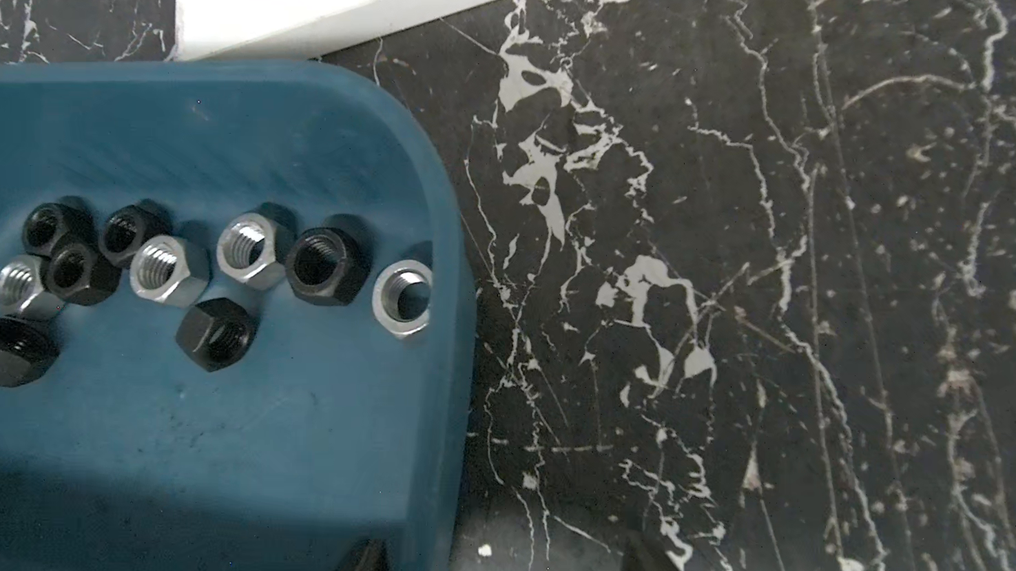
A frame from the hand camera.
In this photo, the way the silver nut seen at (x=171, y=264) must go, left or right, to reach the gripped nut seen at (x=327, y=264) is right.
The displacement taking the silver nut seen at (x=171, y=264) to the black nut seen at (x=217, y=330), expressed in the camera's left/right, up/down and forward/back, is 27 millimetres right, 23 millimetres down and 14 millimetres back.
